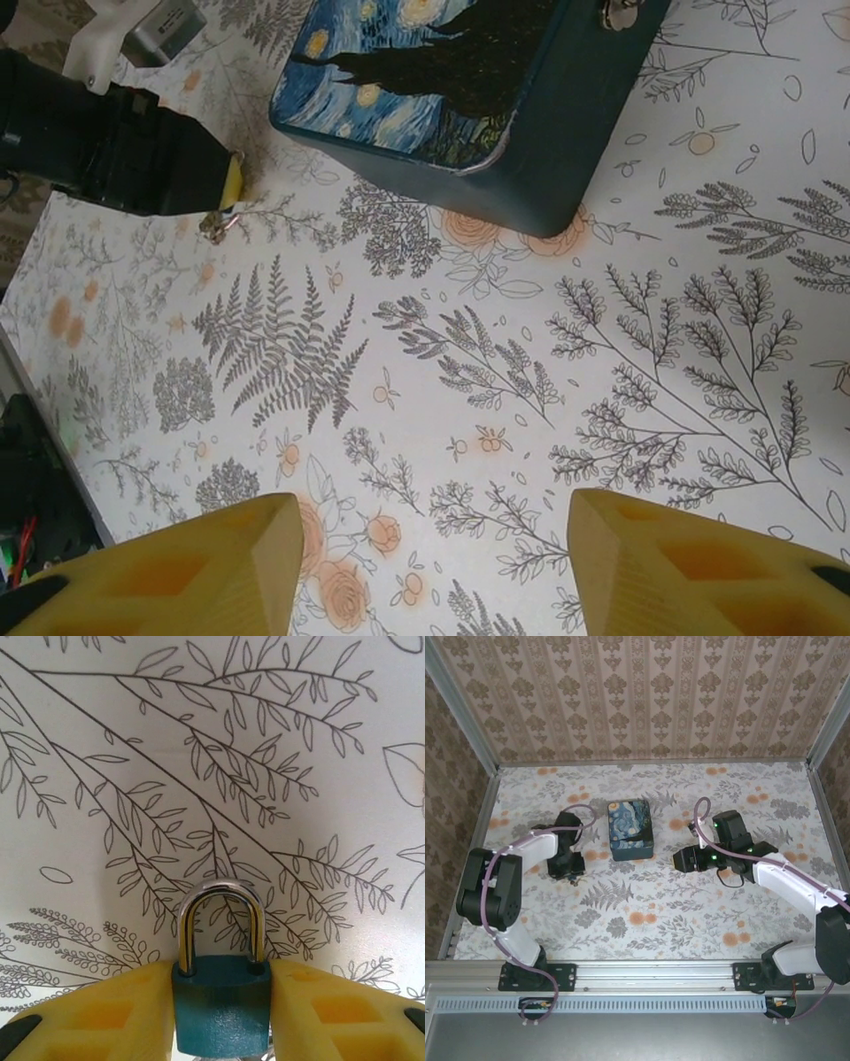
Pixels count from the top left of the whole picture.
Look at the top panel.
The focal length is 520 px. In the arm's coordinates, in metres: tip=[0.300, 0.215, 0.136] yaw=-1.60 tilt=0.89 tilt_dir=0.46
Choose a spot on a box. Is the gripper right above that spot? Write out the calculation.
Box: at (532, 133)
Going straight down, the gripper lands at: (600, 493)
Error right in the image ≈ 0.006 m (measured parallel to the ground, though from here the point appears left of the landing spot)
Error up in the image ≈ 0.115 m
Image right, in the arm's axes = (cos(yaw), sin(yaw)) = (cos(-1.60), sin(-1.60)) = (-0.029, -1.000)
Image up, in the arm's axes = (-sin(yaw), cos(yaw)) = (1.000, -0.029)
Move = error right × image right + error up × image up = 0.006 × (-0.029, -1.000) + 0.115 × (1.000, -0.029) = (0.115, -0.009) m
Goal = tip + move = (0.300, 0.215) + (0.115, -0.009) = (0.415, 0.206) m
Distance to move = √(0.115² + (-0.009)²) = 0.115 m
Lined up (within 0.02 m)? 0.115 ≥ 0.02, so no
